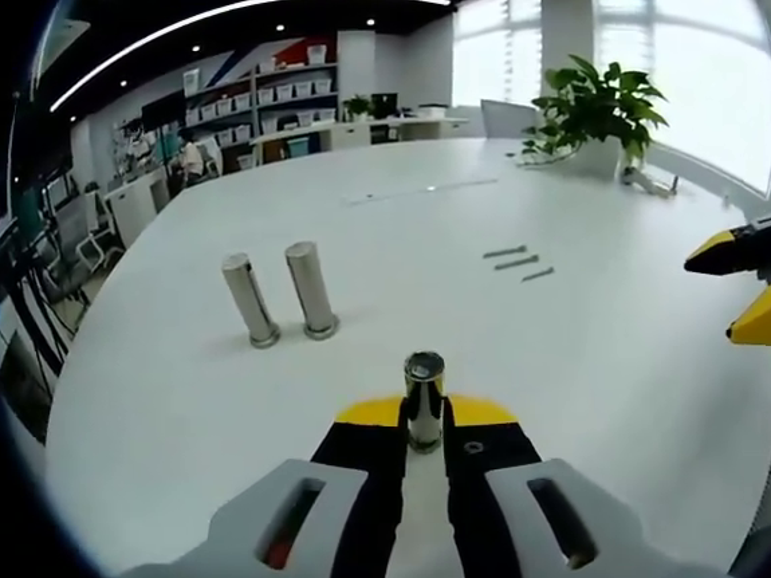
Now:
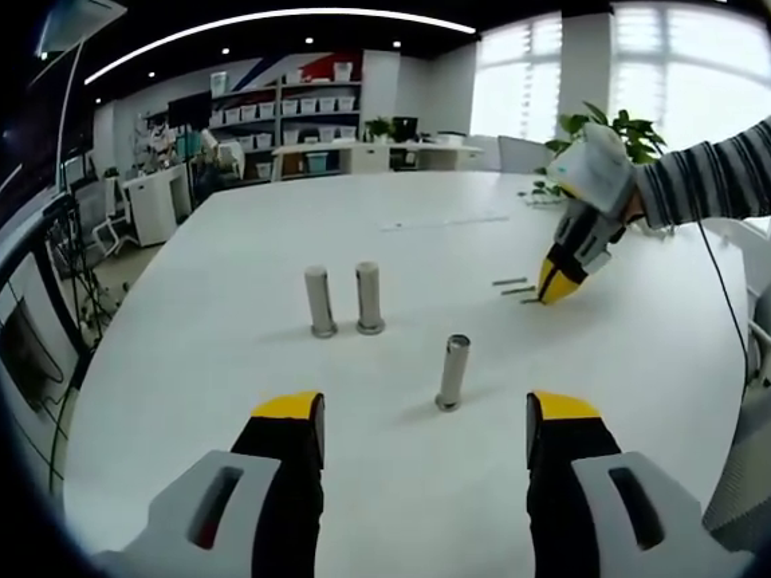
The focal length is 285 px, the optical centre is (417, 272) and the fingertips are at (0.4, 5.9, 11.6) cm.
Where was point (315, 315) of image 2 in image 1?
[249, 320]
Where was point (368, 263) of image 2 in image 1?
[299, 245]
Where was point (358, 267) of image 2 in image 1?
[288, 252]
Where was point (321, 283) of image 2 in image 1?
[245, 278]
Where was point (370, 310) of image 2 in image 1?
[313, 307]
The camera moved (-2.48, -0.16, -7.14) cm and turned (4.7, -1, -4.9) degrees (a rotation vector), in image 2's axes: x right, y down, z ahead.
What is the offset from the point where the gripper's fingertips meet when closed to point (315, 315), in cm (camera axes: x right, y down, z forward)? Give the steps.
Same point in image 1: (249, 320)
Lens distortion: too large to triangulate
Estimated depth ≈ 23.8 cm
Right of the camera ≈ -9.0 cm
Down from the camera ≈ 3.8 cm
Offset = (right, down, depth) - fingertips = (-9.0, 3.8, 23.8) - (0.4, 5.9, 11.6) = (-9.4, -2.1, 12.2) cm
Between the fingers? no
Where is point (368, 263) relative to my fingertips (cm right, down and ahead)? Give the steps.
Same point in image 1: (299, 245)
Lens distortion: small
Corrected for the turn = (299, 245) rotated by (-4.7, 1, 4.9) degrees = (307, 259)
Shift in x = 307 - 368 = -61 px
Pixels from centre = 307 - 417 = -110 px
Depth = (focal length × move right - pixels from centre × move ahead) / shift = (285 × (-2.48) - (-110) × (-7.14)) / (-61) = (-706.8 - 785.4) / (-61) = -1492.2 / (-61) = 24.5 cm
Right of the camera = (x - centre x) × depth / focal length = (368 - 417) × 24.5 / 285 = -4.2 cm
Down from the camera = (y - centre y) × depth / focal length = (263 - 272) × 24.5 / 285 = -0.8 cm
Offset = (right, down, depth) - fingertips = (-4.2, -0.8, 24.5) - (0.4, 5.9, 11.6) = (-4.6, -6.7, 12.9) cm
Between the fingers? no
